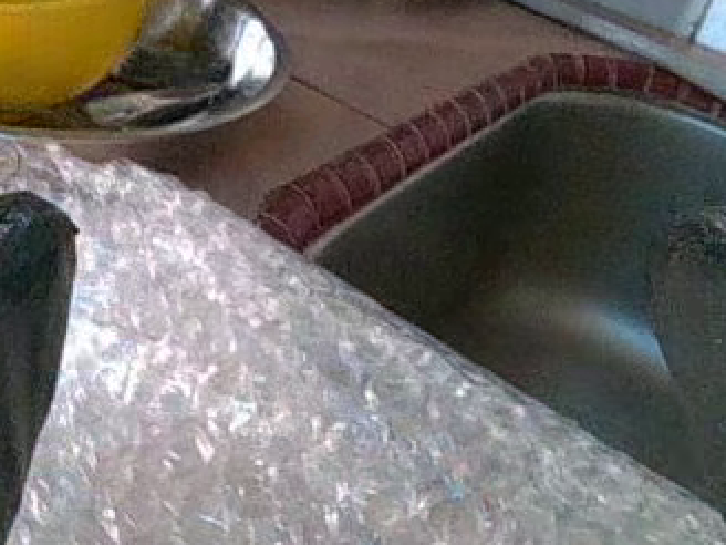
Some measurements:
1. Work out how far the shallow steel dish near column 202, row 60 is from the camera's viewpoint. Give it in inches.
12.5 inches.
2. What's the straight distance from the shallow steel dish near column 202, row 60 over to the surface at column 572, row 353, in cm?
27.2 centimeters.
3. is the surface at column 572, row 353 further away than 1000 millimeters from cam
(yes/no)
No.
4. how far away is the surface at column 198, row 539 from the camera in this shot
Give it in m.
0.147 meters.
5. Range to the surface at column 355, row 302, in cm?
19.5 centimeters.
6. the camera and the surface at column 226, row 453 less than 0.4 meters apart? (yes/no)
Yes.
